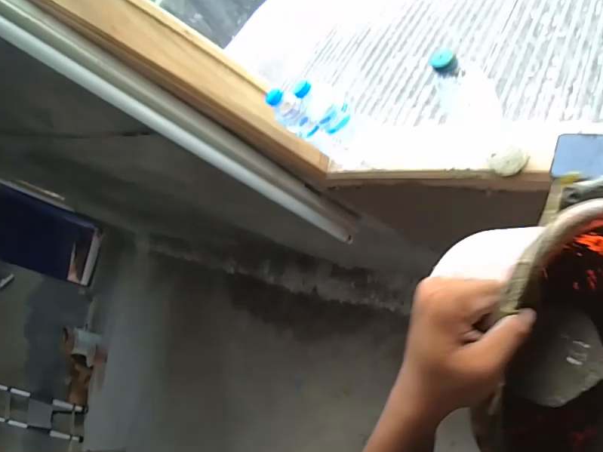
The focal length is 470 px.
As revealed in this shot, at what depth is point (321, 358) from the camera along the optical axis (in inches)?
78.56

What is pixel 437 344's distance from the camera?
1.007 ft

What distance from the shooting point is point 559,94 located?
1614 millimetres

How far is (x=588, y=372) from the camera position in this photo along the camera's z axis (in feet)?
1.044

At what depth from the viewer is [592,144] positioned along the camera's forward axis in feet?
1.868

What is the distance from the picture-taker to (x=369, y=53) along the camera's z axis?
267.5cm

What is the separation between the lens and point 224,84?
797 mm
